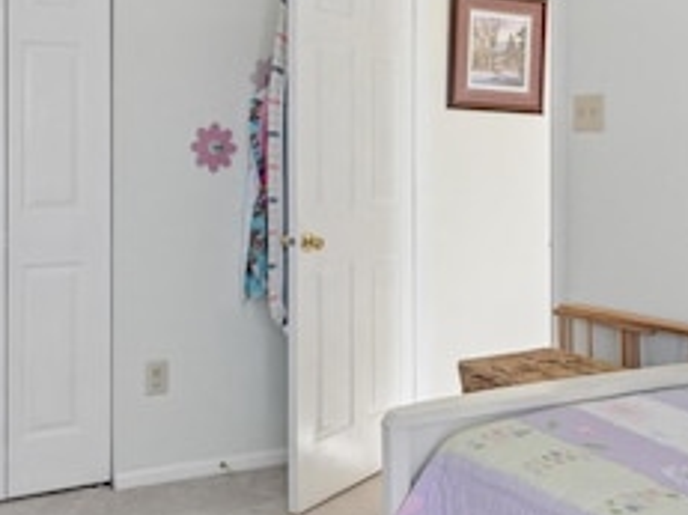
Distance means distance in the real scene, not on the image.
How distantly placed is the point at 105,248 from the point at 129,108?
1.66ft

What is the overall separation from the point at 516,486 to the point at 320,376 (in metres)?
1.57

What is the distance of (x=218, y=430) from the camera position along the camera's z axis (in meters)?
3.35

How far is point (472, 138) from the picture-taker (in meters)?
3.73

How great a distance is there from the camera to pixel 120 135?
301cm

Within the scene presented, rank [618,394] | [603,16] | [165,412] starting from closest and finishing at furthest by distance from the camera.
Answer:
[618,394] < [603,16] < [165,412]

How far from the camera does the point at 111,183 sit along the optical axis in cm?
302

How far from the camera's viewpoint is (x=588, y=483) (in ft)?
4.93

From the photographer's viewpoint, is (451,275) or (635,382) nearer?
(635,382)

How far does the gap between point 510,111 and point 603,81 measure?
46.5 inches

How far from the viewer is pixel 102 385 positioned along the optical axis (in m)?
3.11

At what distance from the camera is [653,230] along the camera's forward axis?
252 centimetres

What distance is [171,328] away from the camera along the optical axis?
126 inches

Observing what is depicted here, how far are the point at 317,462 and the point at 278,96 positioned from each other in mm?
1265

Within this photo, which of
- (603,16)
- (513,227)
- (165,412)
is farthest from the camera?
(513,227)

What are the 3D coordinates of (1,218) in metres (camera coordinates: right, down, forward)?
(-1.16, -0.13, 2.85)

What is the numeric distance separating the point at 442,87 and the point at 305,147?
92cm

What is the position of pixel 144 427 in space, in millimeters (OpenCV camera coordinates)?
(-733, 601, 3196)

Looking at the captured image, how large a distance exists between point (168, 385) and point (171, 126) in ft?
3.10

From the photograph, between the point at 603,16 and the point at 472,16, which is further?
the point at 472,16

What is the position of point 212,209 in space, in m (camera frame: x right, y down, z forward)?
(-0.50, -0.18, 3.23)

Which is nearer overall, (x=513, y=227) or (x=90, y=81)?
(x=90, y=81)

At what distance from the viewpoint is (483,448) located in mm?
1656
